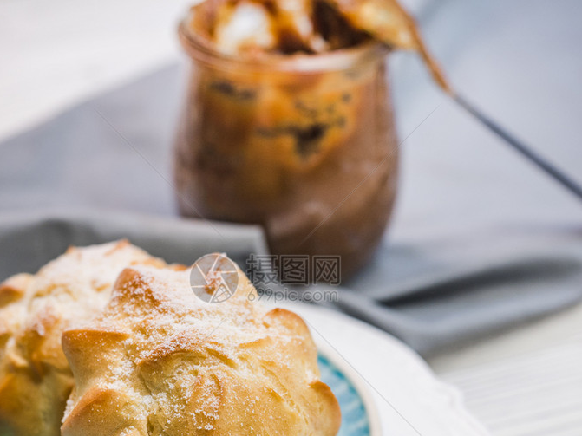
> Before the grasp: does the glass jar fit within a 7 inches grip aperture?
yes
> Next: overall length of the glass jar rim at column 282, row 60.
I'd guess 2.7 inches.
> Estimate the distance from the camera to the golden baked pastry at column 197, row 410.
I'd estimate 13.1 inches.
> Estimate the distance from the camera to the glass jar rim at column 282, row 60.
16.9 inches or so.
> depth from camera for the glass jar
17.4 inches.
